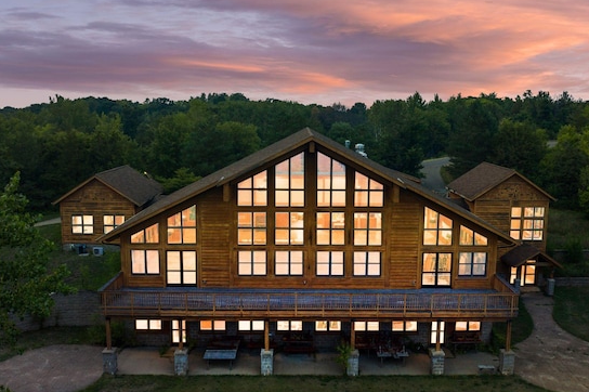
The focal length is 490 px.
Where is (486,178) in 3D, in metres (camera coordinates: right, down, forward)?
(13.93, -1.29, 35.36)

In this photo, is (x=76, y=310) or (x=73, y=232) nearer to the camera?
(x=76, y=310)

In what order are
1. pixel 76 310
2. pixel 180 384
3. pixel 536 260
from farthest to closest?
pixel 536 260 → pixel 76 310 → pixel 180 384

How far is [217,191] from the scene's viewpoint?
945 inches

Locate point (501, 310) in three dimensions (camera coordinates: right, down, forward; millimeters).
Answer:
(9279, 5112, 21872)

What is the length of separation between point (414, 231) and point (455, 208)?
2.25 meters

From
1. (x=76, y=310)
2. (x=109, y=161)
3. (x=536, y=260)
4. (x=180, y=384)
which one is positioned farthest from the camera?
(x=109, y=161)

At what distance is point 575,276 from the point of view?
34.0m

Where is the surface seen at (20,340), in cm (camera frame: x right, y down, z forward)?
(-1374, 724, 2532)

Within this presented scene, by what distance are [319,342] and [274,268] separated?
4.42m

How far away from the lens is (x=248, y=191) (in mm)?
24054

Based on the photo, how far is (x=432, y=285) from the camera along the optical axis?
24.6 m

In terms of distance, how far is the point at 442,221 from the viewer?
2402 centimetres

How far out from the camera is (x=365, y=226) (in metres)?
24.2

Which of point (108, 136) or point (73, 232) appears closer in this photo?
point (73, 232)

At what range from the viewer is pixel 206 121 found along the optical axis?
69.3 m

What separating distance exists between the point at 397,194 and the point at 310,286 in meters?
6.25

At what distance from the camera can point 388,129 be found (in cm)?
7682

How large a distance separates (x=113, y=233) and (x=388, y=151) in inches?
1995

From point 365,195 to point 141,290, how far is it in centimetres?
1161

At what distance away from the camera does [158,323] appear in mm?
24965

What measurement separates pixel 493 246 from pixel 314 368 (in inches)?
415
